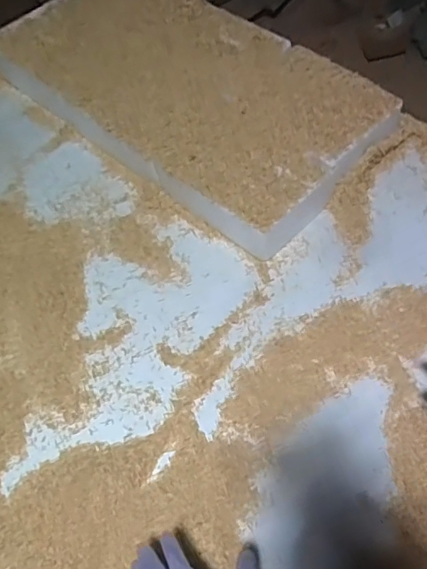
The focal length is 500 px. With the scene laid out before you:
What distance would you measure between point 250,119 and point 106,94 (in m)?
0.26

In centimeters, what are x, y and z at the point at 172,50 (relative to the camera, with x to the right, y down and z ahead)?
(-6.8, -41.9, 99.5)

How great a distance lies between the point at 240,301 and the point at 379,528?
374 millimetres

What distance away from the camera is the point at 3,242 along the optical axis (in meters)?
0.86

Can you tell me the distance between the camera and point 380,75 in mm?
2212

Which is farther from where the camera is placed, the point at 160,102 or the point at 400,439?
the point at 160,102

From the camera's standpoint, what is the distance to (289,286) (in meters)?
0.77

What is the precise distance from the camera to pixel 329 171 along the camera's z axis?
0.81 meters

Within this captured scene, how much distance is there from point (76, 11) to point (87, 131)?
0.28 m

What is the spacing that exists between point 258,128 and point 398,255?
1.011 ft

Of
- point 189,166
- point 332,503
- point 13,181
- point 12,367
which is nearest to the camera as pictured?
point 332,503

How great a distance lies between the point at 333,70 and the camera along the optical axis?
0.91 meters

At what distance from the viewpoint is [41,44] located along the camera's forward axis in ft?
3.36

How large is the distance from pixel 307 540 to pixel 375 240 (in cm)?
47.3

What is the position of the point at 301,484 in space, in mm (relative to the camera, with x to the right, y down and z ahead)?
(113, 257, 606)

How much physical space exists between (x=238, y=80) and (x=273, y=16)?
176.5cm

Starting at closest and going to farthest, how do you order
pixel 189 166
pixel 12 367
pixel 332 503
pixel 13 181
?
pixel 332 503 < pixel 12 367 < pixel 189 166 < pixel 13 181

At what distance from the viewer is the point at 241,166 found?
823mm

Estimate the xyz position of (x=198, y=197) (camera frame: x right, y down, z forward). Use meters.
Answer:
(-0.020, -0.130, 0.805)

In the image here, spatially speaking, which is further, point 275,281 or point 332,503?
point 275,281

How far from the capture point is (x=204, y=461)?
0.63 m

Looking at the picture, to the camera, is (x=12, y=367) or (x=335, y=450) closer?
(x=335, y=450)

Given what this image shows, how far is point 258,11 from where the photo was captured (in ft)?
8.15
